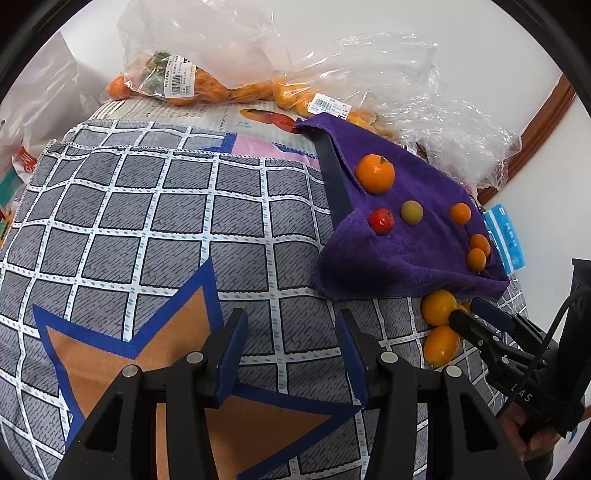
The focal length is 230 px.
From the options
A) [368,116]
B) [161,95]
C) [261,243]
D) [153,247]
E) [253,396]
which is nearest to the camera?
[253,396]

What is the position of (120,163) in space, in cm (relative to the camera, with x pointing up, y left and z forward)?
(7.6, 14.0, 13.6)

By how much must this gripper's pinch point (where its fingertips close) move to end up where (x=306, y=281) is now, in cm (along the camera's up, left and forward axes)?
(1.9, -1.0, 1.1)

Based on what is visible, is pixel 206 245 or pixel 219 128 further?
pixel 219 128

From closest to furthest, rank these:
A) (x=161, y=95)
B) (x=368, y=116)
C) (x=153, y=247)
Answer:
(x=153, y=247) < (x=161, y=95) < (x=368, y=116)

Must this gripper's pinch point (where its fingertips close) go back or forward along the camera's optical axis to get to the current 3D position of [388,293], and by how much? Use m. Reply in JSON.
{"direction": "forward", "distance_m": 0.028}

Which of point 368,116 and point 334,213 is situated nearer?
point 334,213

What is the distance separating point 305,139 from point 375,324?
0.712 ft

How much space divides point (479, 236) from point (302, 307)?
12.73 inches

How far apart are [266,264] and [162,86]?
0.23 m

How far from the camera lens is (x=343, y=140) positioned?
244 mm

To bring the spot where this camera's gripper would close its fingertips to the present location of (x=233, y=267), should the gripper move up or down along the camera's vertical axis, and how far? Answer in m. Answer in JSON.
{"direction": "up", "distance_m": 0.028}

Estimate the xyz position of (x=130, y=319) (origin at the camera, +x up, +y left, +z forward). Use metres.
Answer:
(-0.033, 0.085, 0.096)

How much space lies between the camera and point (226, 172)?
0.17 m

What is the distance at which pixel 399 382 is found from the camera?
0.197 ft

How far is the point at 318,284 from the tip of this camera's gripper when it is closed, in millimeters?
25

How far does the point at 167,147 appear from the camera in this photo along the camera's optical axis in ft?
0.53

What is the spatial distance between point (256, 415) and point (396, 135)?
0.39 meters

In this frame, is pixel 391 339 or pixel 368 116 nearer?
pixel 391 339

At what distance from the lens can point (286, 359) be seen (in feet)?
0.38

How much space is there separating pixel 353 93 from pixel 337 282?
1.000ft

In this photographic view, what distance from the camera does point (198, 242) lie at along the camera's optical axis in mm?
135

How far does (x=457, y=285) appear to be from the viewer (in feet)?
0.58

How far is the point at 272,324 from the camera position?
0.405ft

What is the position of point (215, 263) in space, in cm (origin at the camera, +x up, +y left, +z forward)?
(-0.4, 4.6, 13.2)

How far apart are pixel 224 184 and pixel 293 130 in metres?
0.14

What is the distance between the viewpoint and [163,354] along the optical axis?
94mm
